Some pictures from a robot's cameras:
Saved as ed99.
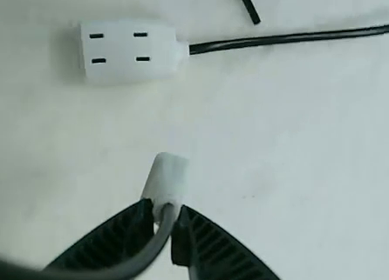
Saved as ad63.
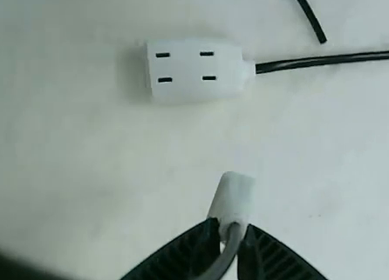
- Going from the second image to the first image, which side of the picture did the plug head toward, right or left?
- left
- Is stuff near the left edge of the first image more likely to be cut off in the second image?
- no
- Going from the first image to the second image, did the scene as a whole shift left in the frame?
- no
